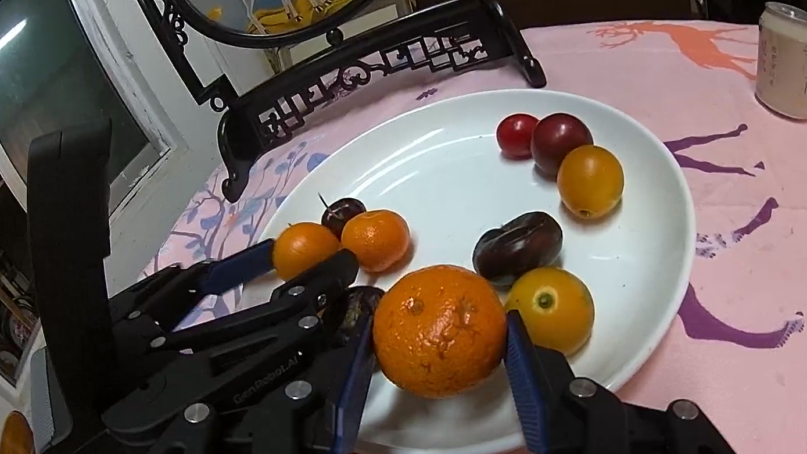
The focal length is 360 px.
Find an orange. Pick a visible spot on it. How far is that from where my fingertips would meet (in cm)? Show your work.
Where the fingertips would meet: pixel (444, 329), depth ≈ 12.9 cm
Orange: pixel (440, 331), depth ≈ 9.8 cm
Ahead = object depth − fingertip depth = 9.8 − 12.9 = -3.1 cm
Right of the fingertips ≈ -0.2 cm
Down from the fingertips ≈ -0.8 cm
Total distance = √(ahead² + right² + down²) = √((-3.1)² + (-0.2)² + (-0.8)²) = 3.2 cm
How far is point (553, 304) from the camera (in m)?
0.12
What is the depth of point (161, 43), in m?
0.30
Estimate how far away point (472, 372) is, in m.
0.10
